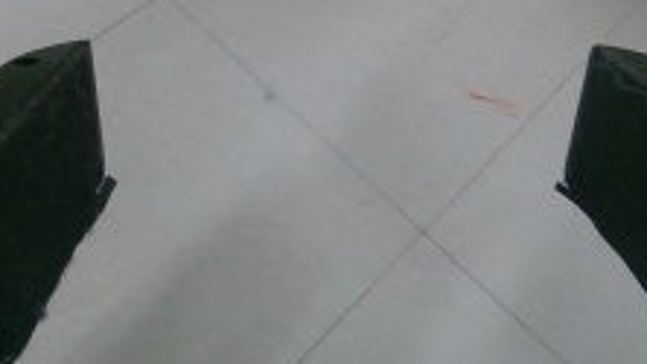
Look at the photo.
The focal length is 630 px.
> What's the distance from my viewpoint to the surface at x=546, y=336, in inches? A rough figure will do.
about 6 inches
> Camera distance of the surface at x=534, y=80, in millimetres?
about 170 millimetres
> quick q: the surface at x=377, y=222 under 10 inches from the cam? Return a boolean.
true
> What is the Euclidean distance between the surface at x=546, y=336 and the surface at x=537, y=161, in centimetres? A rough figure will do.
about 4 centimetres
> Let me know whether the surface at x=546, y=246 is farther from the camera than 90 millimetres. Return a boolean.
true
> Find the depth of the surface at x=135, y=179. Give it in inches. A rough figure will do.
about 6 inches
